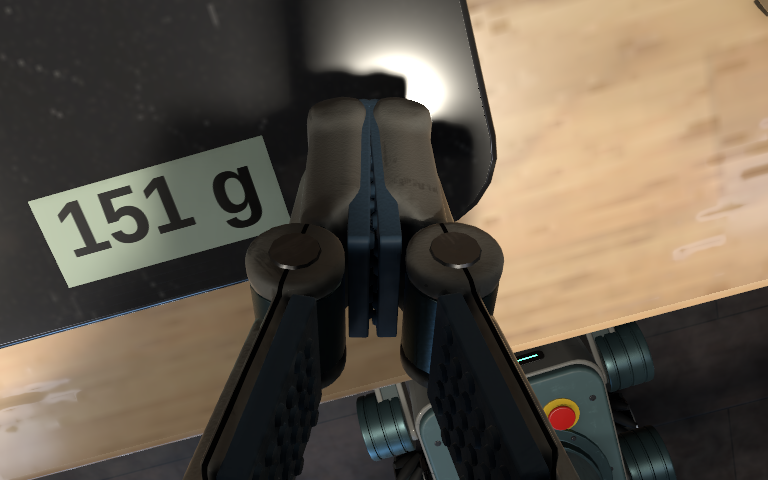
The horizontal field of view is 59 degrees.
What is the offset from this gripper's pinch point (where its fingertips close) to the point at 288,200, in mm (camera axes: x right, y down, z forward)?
(-21, 1, 33)

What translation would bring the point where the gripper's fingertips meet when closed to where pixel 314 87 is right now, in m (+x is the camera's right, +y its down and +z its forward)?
(-0.014, -0.025, 0.024)

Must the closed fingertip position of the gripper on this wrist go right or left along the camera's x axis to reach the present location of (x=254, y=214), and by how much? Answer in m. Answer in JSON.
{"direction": "left", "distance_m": 0.030}

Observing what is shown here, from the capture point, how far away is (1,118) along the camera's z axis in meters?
0.159

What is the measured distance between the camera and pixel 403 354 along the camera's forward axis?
4.54 inches

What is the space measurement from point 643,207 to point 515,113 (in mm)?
47

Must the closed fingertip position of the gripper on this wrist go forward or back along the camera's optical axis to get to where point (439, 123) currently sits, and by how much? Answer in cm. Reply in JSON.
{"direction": "forward", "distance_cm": 2.8}

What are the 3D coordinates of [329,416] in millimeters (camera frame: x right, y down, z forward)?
(-103, 333, 1276)

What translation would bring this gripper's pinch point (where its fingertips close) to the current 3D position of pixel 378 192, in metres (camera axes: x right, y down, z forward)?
(0.002, 0.003, -0.022)

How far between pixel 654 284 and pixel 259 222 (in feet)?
0.386

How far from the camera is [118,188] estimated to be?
0.165 meters

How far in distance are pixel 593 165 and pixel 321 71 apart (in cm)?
8.1

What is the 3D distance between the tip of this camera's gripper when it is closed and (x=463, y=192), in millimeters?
41

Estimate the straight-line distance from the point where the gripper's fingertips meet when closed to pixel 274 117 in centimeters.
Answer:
3.9

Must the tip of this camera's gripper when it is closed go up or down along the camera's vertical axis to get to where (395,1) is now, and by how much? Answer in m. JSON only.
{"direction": "up", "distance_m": 0.043}

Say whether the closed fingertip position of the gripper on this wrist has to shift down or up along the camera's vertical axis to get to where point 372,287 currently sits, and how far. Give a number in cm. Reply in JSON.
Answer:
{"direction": "down", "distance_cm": 1.9}

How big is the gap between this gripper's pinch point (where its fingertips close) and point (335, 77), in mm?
37

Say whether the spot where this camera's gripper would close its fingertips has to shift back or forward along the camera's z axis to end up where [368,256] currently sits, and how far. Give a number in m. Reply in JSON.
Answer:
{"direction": "back", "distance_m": 0.028}

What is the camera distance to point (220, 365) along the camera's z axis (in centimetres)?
20.4

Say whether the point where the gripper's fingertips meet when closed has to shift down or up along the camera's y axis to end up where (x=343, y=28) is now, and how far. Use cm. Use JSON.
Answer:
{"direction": "up", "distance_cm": 3.8}
